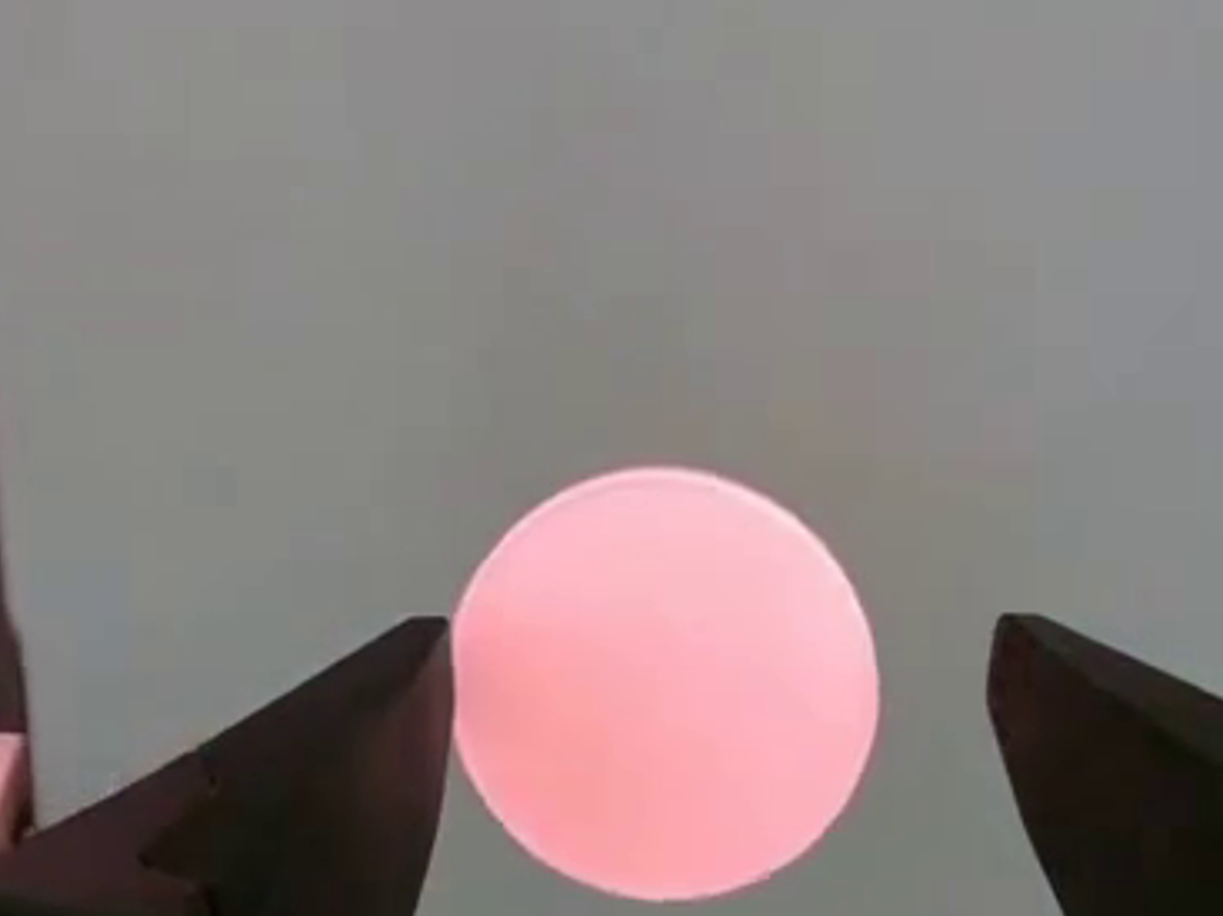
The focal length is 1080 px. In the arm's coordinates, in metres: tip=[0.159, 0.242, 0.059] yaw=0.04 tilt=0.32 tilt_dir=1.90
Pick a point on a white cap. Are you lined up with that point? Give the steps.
White cap: at (668, 684)
Where the gripper would land: (719, 654)
Offset right in the picture ≈ -0.005 m
Offset up in the picture ≈ -0.002 m
Picture right, in the arm's axes = (cos(yaw), sin(yaw)) = (cos(0.04), sin(0.04)) = (0.999, 0.040)
Picture up, in the arm's axes = (-sin(yaw), cos(yaw)) = (-0.040, 0.999)
Move = offset right × picture right + offset up × picture up = -0.005 × (0.999, 0.040) + (-0.002) × (-0.040, 0.999) = (-0.005, -0.002) m
Goal = tip + move = (0.159, 0.242) + (-0.005, -0.002) = (0.154, 0.240) m
Length of the move = √((-0.005)² + (-0.002)²) = 0.005 m
Lined up (within 0.02 m)? 0.005 < 0.02, so yes
